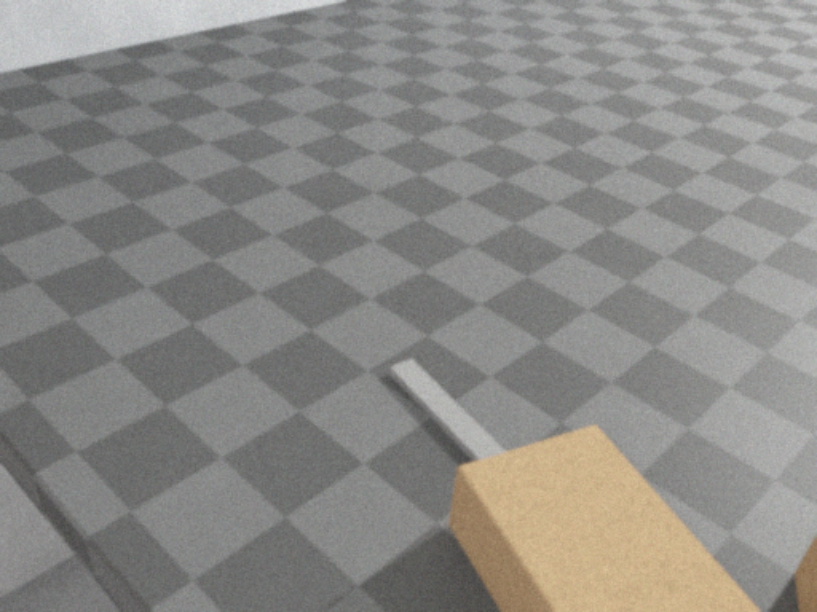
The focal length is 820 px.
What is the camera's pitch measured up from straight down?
54 degrees.
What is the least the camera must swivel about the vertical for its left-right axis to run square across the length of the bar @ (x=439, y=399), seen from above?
38 degrees.
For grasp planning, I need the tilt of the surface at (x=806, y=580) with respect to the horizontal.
90 degrees.
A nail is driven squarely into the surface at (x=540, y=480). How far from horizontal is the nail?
90 degrees.
